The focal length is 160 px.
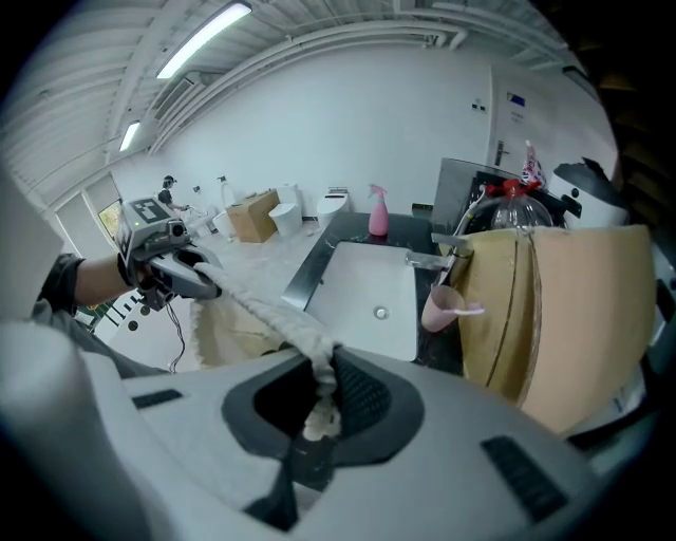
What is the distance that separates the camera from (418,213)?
201.3 centimetres

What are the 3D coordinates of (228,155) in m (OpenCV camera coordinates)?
(-1.866, -2.137, 2.332)

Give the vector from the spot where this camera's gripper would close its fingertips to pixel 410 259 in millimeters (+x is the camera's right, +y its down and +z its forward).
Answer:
(210, -78, 262)

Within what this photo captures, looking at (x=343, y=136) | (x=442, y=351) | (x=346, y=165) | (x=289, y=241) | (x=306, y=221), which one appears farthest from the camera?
(x=306, y=221)

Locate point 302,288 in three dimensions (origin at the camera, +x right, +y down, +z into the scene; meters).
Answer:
(-0.080, 0.061, 0.492)

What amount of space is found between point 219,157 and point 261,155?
1079mm

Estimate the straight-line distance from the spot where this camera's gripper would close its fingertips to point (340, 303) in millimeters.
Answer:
483

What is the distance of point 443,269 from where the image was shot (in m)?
0.345

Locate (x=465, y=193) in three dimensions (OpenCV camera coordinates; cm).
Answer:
(57.9, -32.1, 51.6)

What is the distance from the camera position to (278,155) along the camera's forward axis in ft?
7.139

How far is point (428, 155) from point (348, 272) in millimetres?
2142

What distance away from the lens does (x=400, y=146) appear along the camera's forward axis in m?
1.655

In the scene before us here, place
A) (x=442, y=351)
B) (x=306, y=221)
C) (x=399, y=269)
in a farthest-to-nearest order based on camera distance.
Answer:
(x=306, y=221) > (x=399, y=269) > (x=442, y=351)

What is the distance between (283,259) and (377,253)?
1.709 m

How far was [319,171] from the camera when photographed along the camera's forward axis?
7.271 feet

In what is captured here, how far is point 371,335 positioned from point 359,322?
0.064 m

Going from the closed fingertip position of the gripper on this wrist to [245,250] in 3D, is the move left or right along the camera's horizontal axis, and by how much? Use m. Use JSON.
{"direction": "left", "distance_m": 1.352}

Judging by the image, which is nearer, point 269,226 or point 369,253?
point 369,253

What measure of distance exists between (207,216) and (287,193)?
2.347 m

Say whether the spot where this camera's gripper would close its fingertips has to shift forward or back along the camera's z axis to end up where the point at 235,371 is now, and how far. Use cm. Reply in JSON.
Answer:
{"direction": "back", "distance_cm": 4.3}

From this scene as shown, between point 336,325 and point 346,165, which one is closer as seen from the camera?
point 336,325

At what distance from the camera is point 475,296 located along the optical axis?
255 millimetres

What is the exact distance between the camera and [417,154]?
1.648 metres

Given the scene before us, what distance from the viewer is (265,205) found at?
93.96 inches

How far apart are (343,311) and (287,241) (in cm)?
209.7

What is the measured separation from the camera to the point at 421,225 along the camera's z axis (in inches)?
27.69
